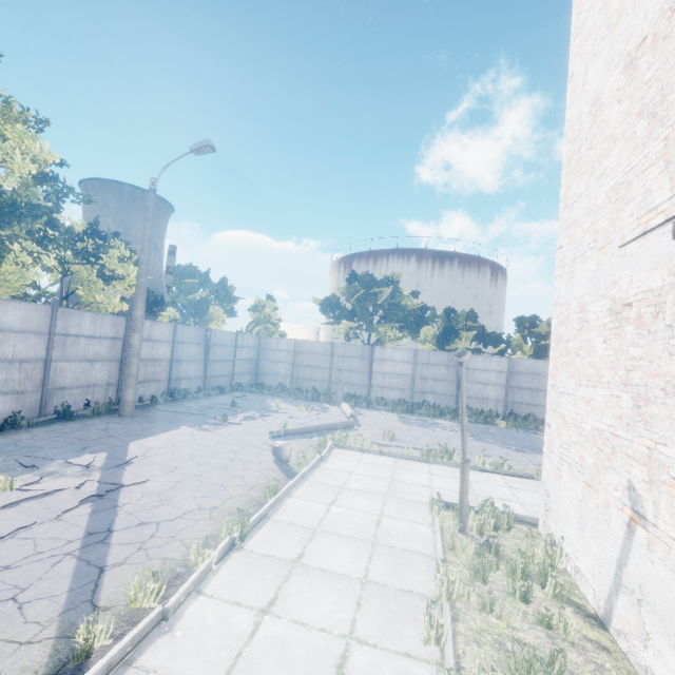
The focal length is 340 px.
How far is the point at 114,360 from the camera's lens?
1361 cm

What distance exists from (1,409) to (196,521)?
8.76 m

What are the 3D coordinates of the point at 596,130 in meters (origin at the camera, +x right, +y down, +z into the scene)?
(4.26, -3.41, 5.55)

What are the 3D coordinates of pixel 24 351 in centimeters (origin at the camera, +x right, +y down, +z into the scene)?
(-973, 44, 1050)

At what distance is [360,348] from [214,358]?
31.6ft

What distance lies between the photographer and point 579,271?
5750 mm

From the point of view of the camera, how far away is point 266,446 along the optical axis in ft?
34.0

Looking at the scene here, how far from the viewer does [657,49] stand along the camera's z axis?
412cm

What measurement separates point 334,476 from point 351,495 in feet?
3.60

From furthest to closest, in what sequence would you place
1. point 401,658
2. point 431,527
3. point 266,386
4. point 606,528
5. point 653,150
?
1. point 266,386
2. point 431,527
3. point 606,528
4. point 653,150
5. point 401,658

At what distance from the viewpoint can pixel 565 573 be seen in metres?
5.25

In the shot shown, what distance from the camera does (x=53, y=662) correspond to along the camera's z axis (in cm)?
312

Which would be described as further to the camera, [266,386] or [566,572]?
[266,386]

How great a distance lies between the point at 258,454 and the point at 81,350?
8.06m

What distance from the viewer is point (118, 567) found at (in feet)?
14.6

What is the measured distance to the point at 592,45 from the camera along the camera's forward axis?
5.98 meters

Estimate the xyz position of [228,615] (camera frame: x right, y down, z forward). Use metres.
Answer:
(-1.24, 3.17, 3.84)

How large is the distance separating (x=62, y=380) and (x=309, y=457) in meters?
9.28

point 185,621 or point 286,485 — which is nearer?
point 185,621

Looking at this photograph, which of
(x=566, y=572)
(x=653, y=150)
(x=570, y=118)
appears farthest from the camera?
(x=570, y=118)

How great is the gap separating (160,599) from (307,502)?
10.6ft

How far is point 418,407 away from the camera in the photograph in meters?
20.7

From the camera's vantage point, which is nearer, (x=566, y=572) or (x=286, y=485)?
(x=566, y=572)
